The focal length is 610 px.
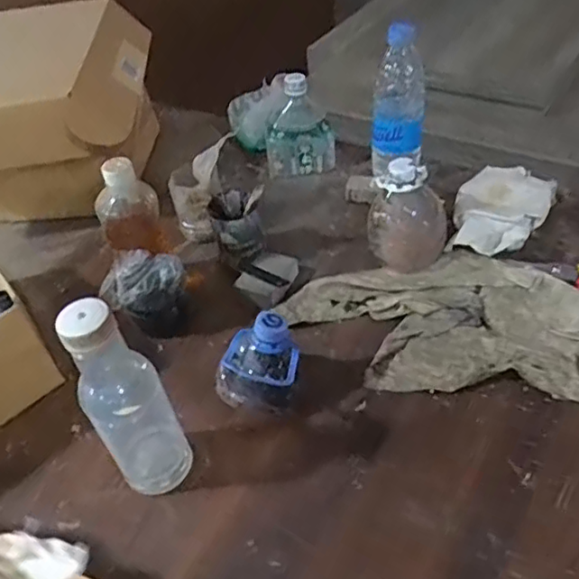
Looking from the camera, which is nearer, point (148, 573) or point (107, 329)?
point (107, 329)

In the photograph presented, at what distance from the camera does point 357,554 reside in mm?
501

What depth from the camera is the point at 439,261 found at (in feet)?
2.327

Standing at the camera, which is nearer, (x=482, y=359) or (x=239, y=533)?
(x=239, y=533)

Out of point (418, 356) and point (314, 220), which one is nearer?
point (418, 356)

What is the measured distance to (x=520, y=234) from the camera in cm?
68.7

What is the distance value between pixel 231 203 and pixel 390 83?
10.08 inches

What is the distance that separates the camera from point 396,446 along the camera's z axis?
1.861 feet

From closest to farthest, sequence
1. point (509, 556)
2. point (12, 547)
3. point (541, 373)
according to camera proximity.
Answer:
point (12, 547) → point (509, 556) → point (541, 373)

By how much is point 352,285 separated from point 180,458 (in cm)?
27.7

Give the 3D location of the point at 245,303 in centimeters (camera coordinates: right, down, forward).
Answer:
(-5.2, 1.7, 72.6)

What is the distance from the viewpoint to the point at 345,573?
491 millimetres

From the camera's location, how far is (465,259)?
0.705m

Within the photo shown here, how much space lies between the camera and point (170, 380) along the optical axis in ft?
2.135

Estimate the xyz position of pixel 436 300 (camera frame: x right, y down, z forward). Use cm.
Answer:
(16.4, 1.3, 67.6)

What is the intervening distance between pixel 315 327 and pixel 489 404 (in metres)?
0.205

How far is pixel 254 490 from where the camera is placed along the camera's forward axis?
555mm

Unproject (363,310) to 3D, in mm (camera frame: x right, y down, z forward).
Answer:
(85, 24, 694)

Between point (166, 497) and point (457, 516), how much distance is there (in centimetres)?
26.0

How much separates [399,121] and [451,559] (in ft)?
1.704

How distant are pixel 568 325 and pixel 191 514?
41.6cm

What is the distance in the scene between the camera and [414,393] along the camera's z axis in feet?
1.980

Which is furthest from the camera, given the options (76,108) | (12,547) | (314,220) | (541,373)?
(314,220)
